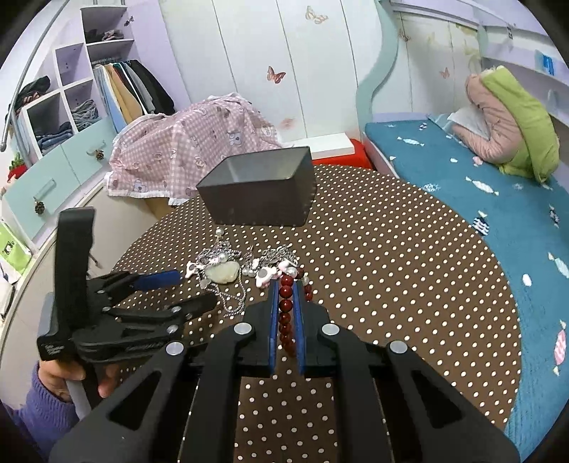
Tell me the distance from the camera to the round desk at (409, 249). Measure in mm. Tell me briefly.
204mm, roughly.

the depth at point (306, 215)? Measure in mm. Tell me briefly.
Close to 275mm.

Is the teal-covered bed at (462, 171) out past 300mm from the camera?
yes

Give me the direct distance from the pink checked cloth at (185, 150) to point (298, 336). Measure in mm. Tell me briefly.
852mm

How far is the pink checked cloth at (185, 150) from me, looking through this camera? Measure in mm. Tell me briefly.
The depth is 748mm.

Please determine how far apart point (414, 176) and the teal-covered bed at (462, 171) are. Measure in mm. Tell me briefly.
About 279mm, straight-line.

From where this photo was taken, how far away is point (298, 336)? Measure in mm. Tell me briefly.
78mm or so.

